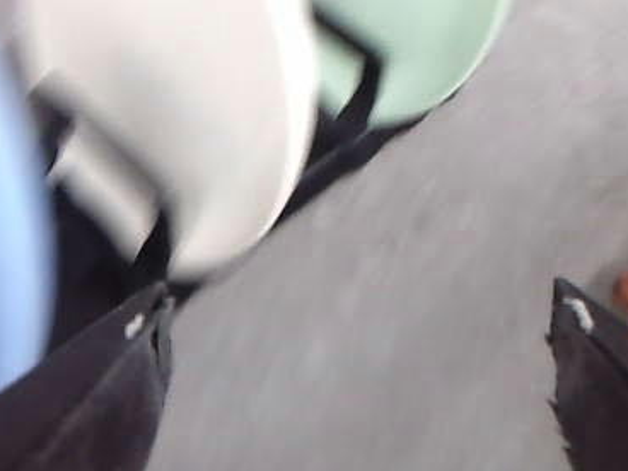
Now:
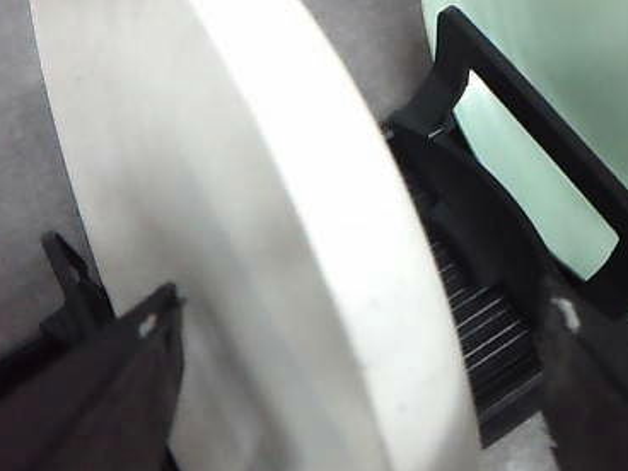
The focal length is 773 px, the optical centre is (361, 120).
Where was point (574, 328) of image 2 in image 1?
on the gripper
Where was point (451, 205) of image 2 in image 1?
hidden
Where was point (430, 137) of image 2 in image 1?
hidden
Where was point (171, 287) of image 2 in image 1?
on the gripper
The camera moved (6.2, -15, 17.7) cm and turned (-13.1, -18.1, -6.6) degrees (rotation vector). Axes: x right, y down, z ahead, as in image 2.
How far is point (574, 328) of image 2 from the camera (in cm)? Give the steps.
Same point in image 1: it moves with the camera, so can't triangulate
Depth by eye ≈ 10.9 cm
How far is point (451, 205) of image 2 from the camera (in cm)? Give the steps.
Same point in image 1: hidden, so can't triangulate
Depth by eye ≈ 28.1 cm
